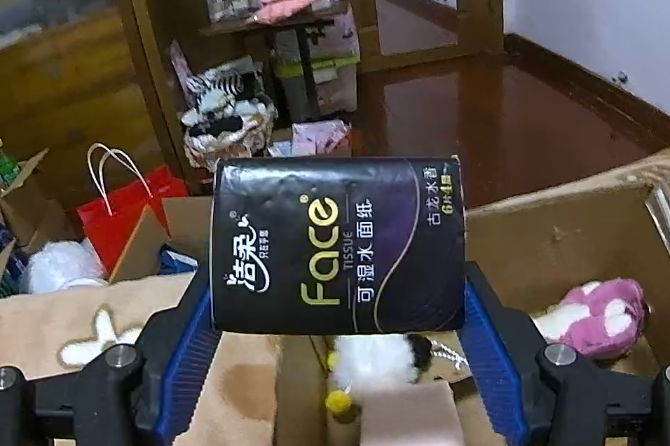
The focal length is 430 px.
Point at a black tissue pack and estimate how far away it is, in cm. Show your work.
Pixel: (339, 244)
Edges: (210, 246), (465, 246)
Size in pixels = 465 - 210 = 255 px
True size: about 6.1 cm
Depth = focal length * true size / size in pixels = 430 * 6.1 / 255 = 10.3 cm
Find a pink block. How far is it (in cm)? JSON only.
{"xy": [413, 433], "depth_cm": 17.5}
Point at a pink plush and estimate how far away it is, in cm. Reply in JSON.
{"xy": [602, 314], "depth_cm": 21.6}
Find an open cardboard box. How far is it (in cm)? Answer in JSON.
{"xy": [542, 220], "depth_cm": 24.2}
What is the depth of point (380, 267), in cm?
9.7
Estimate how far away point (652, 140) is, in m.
1.223
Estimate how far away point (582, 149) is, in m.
1.295
